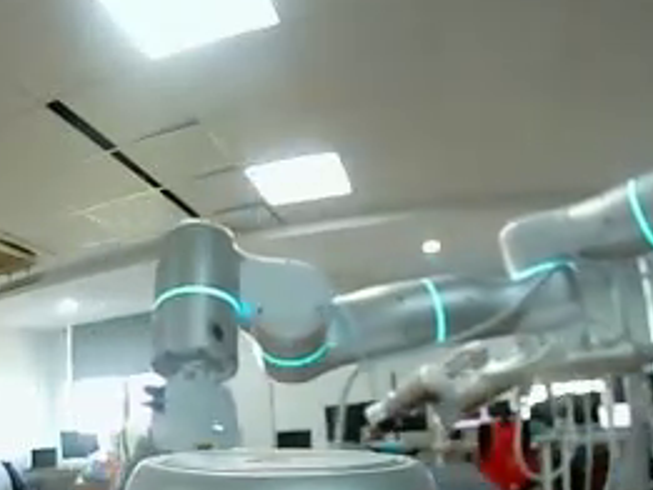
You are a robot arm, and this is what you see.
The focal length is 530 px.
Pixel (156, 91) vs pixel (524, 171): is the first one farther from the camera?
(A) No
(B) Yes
A

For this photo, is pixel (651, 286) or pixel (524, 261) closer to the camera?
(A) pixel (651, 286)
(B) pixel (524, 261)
B

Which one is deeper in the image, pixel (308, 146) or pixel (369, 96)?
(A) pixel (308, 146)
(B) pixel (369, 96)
A

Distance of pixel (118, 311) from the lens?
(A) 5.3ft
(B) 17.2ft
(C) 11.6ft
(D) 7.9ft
B

